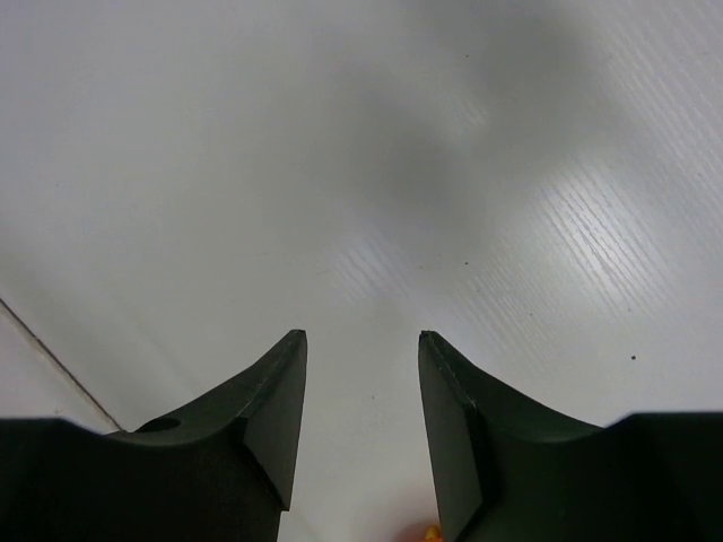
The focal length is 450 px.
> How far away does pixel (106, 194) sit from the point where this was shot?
approximately 30.9 cm
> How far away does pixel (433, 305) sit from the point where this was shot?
approximately 27.1 cm
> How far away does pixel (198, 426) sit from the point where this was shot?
approximately 7.3 cm
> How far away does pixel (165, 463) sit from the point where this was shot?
approximately 4.6 cm
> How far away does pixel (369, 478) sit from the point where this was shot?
approximately 33.5 cm
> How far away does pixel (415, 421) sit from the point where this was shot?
approximately 30.5 cm
